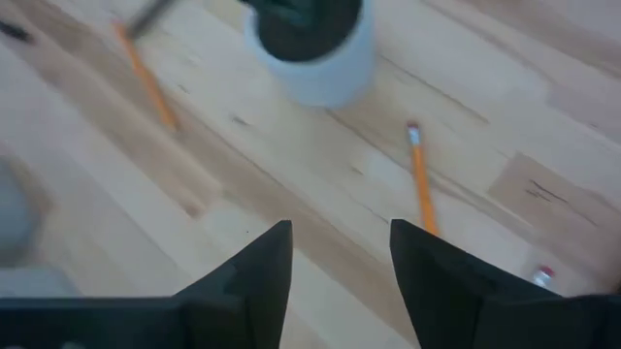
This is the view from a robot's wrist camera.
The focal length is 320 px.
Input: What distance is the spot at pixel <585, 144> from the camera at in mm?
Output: approx. 247 mm
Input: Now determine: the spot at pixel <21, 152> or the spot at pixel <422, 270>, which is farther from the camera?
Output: the spot at pixel <21, 152>
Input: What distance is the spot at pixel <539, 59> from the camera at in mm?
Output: approx. 262 mm
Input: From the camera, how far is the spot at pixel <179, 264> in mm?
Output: approx. 303 mm
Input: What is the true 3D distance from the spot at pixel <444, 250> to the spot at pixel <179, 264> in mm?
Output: approx. 283 mm
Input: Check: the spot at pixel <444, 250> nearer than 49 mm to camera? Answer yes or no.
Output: no
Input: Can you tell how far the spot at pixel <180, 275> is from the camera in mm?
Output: approx. 300 mm
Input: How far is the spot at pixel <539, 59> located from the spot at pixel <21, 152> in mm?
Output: approx. 542 mm
